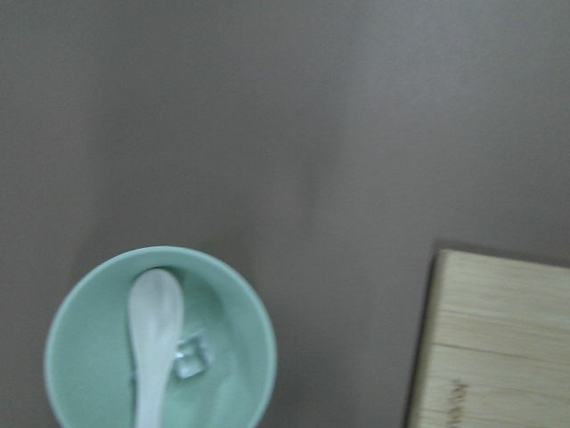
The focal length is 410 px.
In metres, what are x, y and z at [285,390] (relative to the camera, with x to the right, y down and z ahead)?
(0.000, 0.127, 0.295)

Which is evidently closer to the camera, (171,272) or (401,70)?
(171,272)

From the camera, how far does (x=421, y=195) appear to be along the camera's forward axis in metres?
0.298

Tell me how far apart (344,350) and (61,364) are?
0.183 metres

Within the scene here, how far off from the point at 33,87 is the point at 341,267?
0.262 m

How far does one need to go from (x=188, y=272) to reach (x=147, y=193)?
0.224 feet

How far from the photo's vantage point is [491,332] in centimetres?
27.8

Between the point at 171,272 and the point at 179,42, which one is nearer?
the point at 171,272

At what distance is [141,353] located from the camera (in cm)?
28.5

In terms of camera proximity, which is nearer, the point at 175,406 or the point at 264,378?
the point at 264,378

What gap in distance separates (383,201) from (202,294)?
14.5 centimetres

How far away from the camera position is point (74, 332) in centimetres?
25.2

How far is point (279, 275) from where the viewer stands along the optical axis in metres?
0.297

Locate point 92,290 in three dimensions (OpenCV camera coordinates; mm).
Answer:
(-119, 47, 252)

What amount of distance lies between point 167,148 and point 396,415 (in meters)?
0.252

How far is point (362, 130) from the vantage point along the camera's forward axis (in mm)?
300

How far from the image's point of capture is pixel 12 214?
30.0 centimetres

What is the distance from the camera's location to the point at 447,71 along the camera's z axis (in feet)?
0.987

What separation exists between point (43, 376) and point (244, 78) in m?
0.261

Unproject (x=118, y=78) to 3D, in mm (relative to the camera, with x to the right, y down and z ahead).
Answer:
(-123, -98, 303)

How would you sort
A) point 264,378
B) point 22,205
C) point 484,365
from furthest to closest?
point 22,205 > point 484,365 > point 264,378

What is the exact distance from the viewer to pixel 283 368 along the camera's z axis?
29.5cm

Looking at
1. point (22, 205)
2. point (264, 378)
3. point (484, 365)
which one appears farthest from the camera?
point (22, 205)
